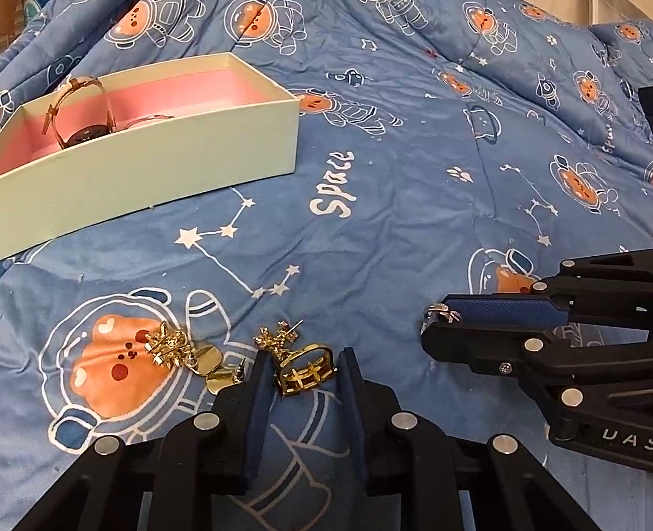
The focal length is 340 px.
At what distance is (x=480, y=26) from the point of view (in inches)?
15.29

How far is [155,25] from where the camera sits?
0.839 feet

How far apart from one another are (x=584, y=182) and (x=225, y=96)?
385 mm

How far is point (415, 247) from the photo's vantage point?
6.74 inches

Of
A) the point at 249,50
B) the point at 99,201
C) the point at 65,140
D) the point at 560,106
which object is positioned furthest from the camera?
the point at 560,106

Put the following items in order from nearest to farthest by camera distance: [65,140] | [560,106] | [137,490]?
[137,490] < [65,140] < [560,106]

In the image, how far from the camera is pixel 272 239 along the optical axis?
0.160 meters

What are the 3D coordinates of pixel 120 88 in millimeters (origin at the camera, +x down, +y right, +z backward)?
(-151, -171, -214)

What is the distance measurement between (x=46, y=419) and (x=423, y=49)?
22.27 inches

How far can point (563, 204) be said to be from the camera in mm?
246

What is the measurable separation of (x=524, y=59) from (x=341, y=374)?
22.18 inches

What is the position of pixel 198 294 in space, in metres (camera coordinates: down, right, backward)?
(0.012, -0.053, -0.130)

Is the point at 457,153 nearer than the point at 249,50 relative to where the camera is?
Yes

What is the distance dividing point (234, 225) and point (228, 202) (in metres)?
0.020

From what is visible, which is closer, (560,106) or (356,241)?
(356,241)

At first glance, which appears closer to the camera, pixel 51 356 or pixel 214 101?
pixel 51 356

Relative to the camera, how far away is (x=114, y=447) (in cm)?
5.9

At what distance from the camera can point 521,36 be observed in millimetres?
388

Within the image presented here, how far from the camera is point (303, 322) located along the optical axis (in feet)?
0.430

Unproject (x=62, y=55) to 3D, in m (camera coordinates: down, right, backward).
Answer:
(-0.228, -0.276, -0.218)

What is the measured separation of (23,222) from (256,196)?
133 millimetres

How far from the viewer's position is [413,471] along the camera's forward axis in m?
0.060

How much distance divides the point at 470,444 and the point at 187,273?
125mm
